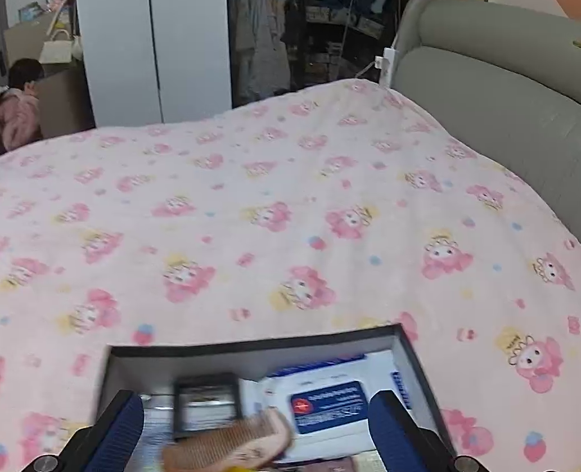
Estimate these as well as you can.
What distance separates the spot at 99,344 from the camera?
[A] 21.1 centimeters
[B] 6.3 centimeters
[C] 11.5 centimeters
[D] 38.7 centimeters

D

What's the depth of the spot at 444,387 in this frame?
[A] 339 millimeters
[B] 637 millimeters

A

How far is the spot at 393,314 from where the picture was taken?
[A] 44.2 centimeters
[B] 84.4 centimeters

A

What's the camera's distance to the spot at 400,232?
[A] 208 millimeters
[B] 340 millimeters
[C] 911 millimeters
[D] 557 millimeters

D

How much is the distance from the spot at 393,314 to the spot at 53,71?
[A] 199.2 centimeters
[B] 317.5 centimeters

A

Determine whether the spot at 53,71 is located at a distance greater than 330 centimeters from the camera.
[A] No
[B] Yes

A

